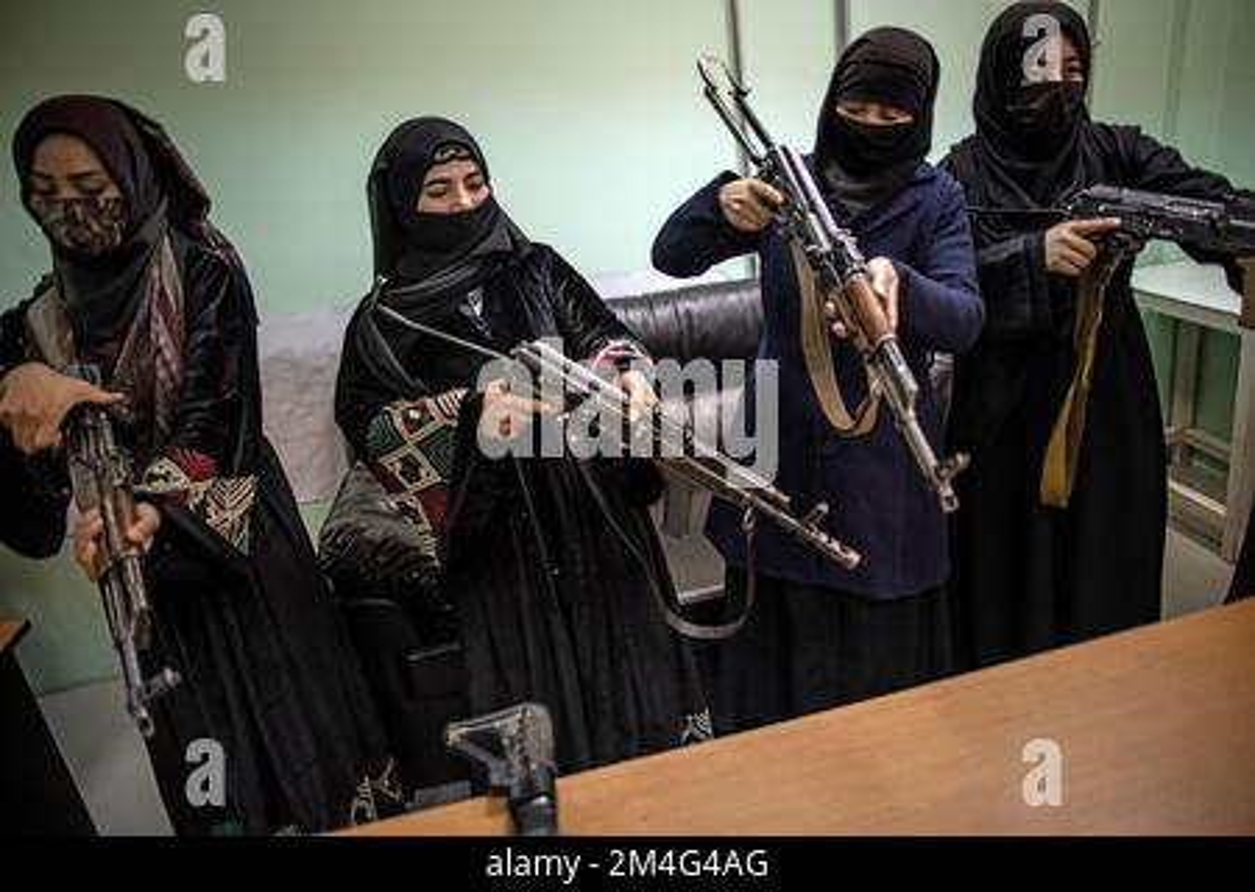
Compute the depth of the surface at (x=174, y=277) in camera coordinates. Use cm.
About 224.7 cm.
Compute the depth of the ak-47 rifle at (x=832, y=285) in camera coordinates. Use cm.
About 223.1 cm.
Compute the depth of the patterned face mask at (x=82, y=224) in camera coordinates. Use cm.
About 215.3 cm.
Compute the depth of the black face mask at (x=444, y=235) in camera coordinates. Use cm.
About 234.4 cm.
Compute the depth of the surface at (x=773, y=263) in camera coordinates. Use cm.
About 243.8 cm.
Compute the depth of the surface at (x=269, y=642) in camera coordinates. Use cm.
About 242.5 cm.
